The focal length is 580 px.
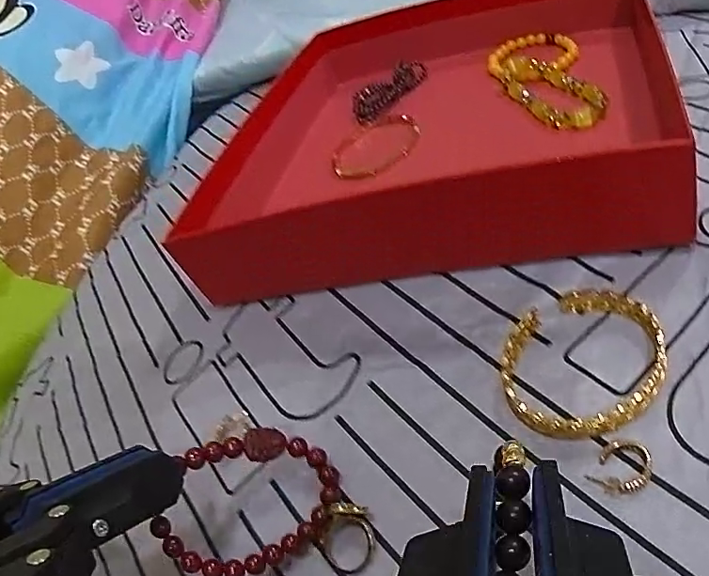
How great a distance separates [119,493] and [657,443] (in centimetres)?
16.7

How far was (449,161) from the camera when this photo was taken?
0.31 meters

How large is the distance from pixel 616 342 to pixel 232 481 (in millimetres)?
162

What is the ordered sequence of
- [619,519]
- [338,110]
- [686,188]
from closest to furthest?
[619,519], [686,188], [338,110]

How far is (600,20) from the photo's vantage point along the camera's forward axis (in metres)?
0.35

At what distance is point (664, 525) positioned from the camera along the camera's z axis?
0.14 meters

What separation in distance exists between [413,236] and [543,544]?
165 mm

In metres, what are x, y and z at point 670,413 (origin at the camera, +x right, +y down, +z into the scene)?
(0.100, 0.040, 0.164)

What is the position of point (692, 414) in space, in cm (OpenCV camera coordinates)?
(10.6, 4.0, 16.0)

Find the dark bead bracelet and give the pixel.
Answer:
[512, 537]

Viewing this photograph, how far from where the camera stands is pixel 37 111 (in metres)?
0.49

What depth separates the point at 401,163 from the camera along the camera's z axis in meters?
0.33

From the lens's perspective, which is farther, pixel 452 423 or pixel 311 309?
pixel 311 309

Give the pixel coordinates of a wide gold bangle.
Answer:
(585,373)

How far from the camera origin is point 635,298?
200 mm

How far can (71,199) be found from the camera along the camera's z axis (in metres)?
0.50

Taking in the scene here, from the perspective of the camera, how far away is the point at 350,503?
0.646 ft

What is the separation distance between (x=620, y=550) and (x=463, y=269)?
0.571 ft

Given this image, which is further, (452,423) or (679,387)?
(452,423)
